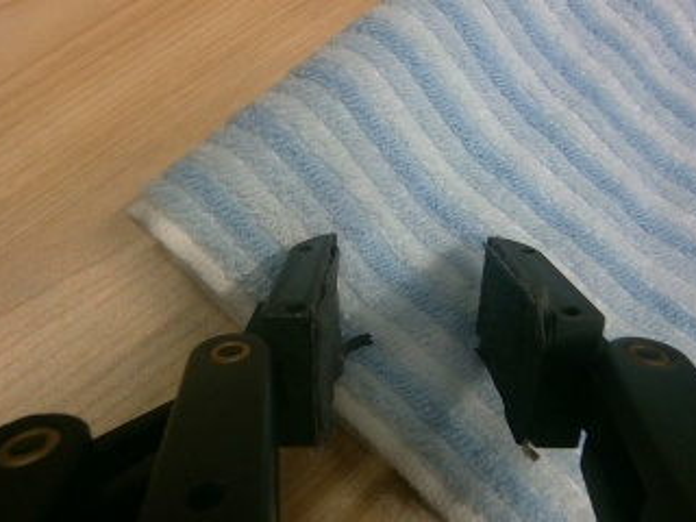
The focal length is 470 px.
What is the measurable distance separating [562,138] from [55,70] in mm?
135

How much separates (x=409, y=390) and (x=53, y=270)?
85 millimetres

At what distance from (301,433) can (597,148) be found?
0.112m

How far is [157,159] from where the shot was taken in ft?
0.398

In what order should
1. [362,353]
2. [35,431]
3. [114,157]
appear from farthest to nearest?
[114,157]
[362,353]
[35,431]

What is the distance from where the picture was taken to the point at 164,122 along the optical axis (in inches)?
4.90

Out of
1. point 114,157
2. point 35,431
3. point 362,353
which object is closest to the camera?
point 35,431

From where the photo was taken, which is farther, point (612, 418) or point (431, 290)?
point (431, 290)

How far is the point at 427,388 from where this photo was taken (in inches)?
3.67

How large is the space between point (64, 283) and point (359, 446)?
0.250 feet

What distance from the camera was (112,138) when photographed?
12.1 cm

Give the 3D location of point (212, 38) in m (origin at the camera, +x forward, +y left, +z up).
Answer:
(0.134, 0.038, 0.063)

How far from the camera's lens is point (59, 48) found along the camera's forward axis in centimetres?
12.6

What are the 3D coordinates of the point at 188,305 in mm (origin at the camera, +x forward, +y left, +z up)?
(109, 36, -10)

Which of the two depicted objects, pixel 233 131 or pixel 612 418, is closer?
pixel 612 418

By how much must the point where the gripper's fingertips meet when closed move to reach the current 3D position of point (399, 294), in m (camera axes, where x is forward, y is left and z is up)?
(-0.013, 0.004, 0.000)

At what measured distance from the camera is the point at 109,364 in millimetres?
107

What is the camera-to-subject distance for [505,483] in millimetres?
87

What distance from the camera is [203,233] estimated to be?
9.6 cm

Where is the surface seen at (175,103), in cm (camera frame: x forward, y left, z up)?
(12.6, 4.6, 4.2)

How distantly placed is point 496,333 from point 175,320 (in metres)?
0.072

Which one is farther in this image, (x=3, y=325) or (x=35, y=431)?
(x=3, y=325)

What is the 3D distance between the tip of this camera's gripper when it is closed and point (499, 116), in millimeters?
54

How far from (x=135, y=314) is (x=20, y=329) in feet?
0.078

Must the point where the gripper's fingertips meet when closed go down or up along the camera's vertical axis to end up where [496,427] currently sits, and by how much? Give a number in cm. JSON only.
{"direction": "down", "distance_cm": 2.5}

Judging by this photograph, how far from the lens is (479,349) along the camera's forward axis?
0.096 meters

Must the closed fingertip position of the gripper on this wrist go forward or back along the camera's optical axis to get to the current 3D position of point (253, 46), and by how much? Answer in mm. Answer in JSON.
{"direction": "forward", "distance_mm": 22}
